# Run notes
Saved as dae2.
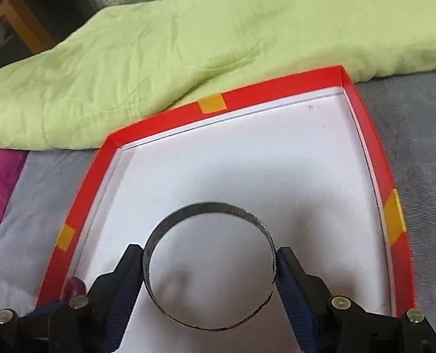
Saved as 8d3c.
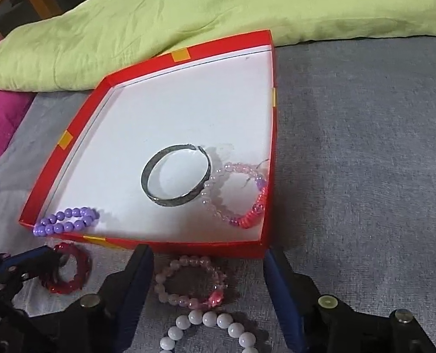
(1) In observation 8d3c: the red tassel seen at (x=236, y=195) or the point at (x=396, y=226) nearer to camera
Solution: point at (x=396, y=226)
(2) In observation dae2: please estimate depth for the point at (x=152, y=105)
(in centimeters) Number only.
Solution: 28.3
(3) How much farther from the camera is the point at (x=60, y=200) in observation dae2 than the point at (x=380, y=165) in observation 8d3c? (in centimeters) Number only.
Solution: 13.6
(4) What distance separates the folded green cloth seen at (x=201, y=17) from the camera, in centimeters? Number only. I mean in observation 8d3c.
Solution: 33.2
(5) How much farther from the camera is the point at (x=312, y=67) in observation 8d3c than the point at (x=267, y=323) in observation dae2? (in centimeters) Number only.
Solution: 14.1
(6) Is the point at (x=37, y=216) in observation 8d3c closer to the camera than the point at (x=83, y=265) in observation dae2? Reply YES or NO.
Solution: NO
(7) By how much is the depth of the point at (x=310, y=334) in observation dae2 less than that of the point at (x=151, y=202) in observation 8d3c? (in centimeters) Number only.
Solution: 15.6
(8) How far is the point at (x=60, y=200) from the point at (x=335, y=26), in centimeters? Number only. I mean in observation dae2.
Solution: 38.2
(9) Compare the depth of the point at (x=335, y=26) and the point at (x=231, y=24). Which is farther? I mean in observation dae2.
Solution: point at (x=231, y=24)
